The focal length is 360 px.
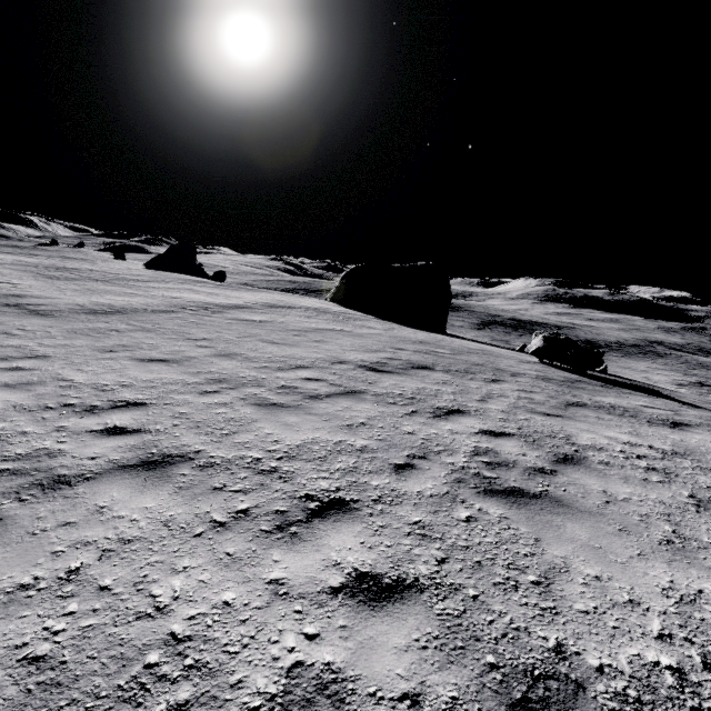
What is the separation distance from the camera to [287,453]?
15.6 feet

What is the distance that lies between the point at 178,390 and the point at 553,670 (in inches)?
260

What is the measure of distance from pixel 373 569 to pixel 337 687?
0.93 metres

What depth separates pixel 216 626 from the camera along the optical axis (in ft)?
7.75

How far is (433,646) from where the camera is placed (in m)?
2.38

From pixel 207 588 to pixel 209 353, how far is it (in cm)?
790

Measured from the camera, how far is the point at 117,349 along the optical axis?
366 inches

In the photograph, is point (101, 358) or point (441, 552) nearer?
point (441, 552)

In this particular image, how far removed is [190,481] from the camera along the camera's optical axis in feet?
12.9

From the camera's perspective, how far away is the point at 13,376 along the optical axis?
667 cm

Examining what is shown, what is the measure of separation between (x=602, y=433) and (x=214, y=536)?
7.12m

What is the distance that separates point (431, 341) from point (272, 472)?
43.8ft

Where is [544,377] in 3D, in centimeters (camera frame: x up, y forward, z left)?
(-74, 1210, -645)

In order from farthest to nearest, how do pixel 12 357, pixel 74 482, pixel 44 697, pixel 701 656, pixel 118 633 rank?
pixel 12 357, pixel 74 482, pixel 701 656, pixel 118 633, pixel 44 697

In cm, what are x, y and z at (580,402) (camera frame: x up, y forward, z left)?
(-122, 921, -583)

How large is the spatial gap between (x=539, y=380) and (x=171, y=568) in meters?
11.3

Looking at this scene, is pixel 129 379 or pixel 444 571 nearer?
pixel 444 571

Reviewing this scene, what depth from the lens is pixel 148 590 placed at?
257cm

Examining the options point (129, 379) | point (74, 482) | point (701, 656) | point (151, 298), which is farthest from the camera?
point (151, 298)

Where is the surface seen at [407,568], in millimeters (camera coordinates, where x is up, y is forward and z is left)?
(-1800, 3008, -437)

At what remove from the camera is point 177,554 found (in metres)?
2.92

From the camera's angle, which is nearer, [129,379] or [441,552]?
[441,552]

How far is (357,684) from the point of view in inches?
82.7
